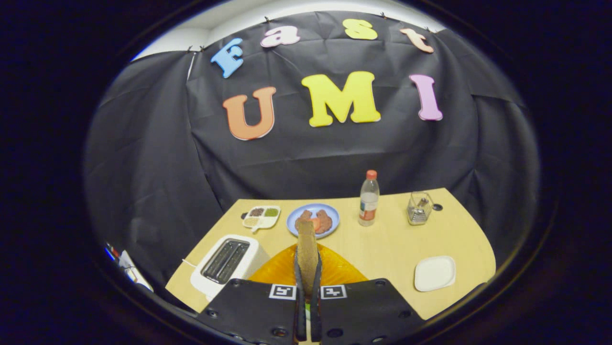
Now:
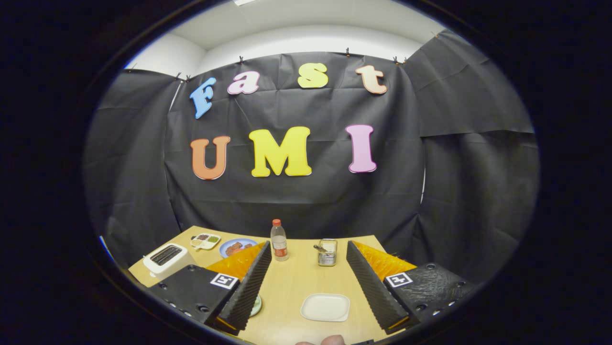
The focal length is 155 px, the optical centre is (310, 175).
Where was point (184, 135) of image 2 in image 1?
[213, 97]
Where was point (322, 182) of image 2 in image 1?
[392, 129]
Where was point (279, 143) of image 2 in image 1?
[341, 88]
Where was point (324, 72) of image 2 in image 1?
[370, 27]
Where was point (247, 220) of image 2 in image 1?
[308, 180]
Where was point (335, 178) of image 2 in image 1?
[406, 124]
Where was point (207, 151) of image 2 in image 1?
[246, 107]
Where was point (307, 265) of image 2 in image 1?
[399, 227]
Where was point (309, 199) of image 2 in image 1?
[380, 150]
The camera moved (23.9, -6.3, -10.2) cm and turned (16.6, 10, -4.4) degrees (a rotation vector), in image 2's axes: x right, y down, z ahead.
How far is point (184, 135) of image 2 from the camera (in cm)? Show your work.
In image 1: (213, 97)
Lens distortion: too large to triangulate
Depth ≈ 81.6 cm
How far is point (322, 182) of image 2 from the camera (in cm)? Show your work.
In image 1: (392, 129)
Lens distortion: too large to triangulate
Depth ≈ 88.1 cm
